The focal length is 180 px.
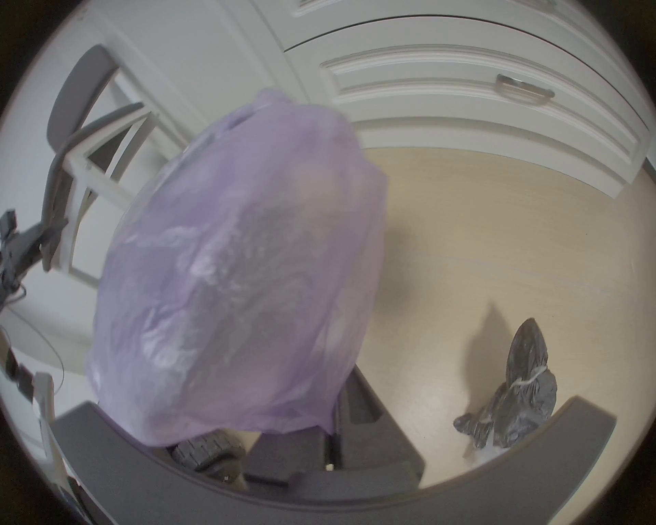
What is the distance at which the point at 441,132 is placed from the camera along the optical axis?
26.4 cm

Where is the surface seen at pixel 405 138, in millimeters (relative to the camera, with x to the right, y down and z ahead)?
(167, -268, 314)

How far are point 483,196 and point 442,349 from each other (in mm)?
264

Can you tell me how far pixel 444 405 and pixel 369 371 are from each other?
0.112 meters

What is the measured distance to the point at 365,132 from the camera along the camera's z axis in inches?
13.10

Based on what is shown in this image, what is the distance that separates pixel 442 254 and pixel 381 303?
0.388ft

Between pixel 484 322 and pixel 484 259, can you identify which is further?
pixel 484 259

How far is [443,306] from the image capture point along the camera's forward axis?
0.692 ft

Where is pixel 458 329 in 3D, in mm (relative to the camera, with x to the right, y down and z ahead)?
(172, 87, 192)

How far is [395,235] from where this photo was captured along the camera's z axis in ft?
0.914

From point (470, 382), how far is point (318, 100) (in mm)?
542

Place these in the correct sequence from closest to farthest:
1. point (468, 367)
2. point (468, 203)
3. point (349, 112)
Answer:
1. point (468, 367)
2. point (468, 203)
3. point (349, 112)

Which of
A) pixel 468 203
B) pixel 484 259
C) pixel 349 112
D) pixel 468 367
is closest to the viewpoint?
pixel 468 367

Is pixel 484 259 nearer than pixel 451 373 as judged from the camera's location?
No

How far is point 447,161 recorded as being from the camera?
0.287 meters

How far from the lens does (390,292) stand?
0.249 meters

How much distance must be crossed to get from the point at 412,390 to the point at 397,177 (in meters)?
0.361

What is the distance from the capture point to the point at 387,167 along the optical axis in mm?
338

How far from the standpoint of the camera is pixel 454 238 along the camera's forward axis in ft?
0.776

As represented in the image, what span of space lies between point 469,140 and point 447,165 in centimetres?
7.4

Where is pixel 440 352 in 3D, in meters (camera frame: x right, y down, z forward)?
(0.147, 0.115, 0.191)

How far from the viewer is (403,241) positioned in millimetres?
269
